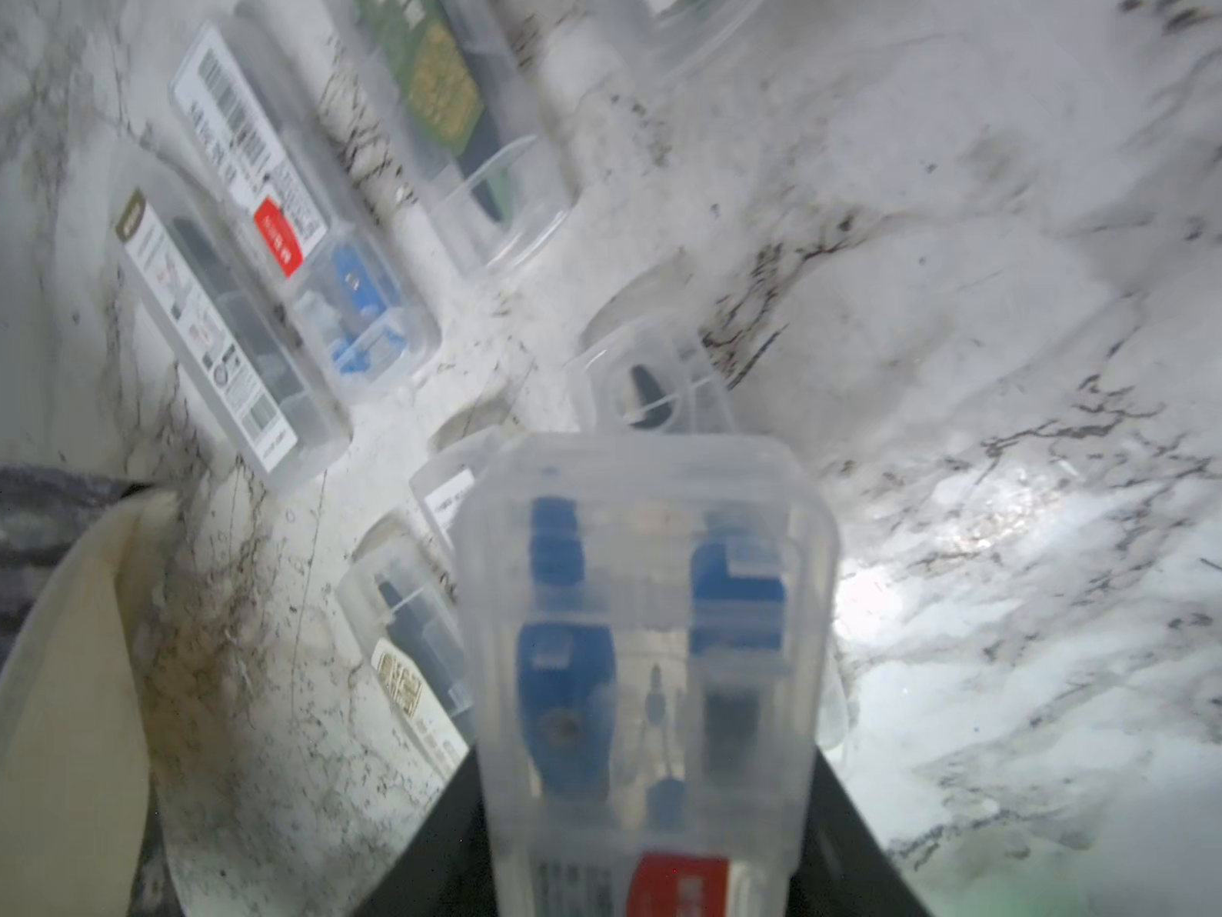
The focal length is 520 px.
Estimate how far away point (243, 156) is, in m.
0.177
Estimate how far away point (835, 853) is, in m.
0.062
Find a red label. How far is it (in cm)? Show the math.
Location: (272, 222)
Edge pixels: (261, 204), (297, 269)
Apparent size = sqrt((297 - 261)**2 + (269 - 204)**2) = 74 px
Actual size ~ 2.4 cm
Distance from the camera = focal length * actual size / apparent size = 520 * 2.4 / 74 = 16.9 cm
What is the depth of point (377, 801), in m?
0.253
